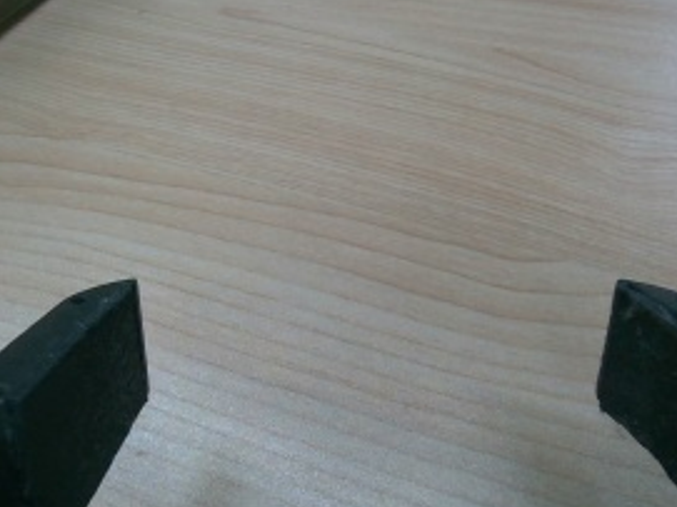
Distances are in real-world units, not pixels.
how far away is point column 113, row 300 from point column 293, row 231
approx. 7.6 centimetres
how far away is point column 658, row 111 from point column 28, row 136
approx. 21.3 centimetres
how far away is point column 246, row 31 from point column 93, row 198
approx. 10.0 centimetres
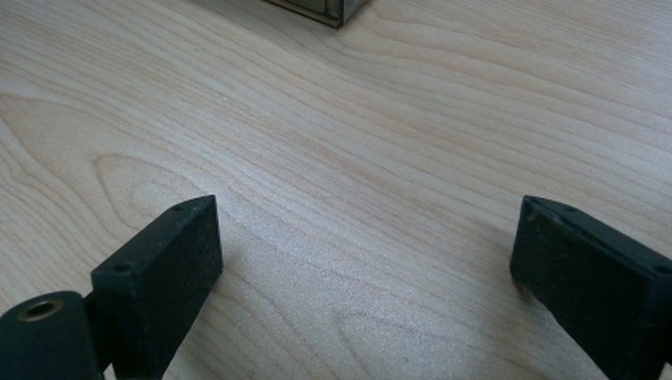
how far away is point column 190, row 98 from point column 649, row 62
approx. 18.2 centimetres
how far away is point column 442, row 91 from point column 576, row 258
approx. 8.2 centimetres
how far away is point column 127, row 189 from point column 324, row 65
approx. 8.5 centimetres
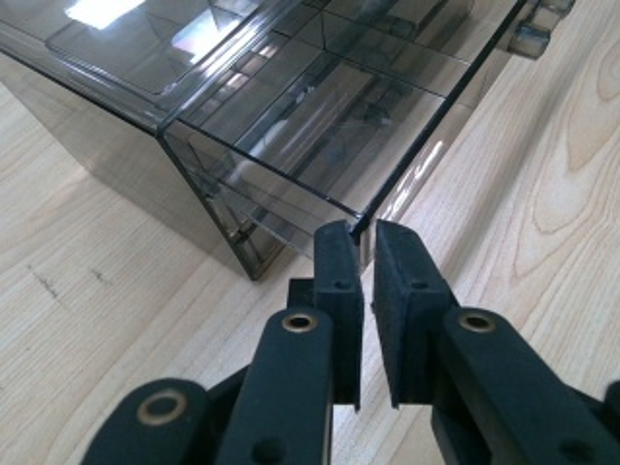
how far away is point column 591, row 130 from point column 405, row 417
approx. 18.1 centimetres
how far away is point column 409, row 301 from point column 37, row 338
approx. 19.9 centimetres
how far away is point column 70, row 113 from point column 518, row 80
approx. 23.6 centimetres
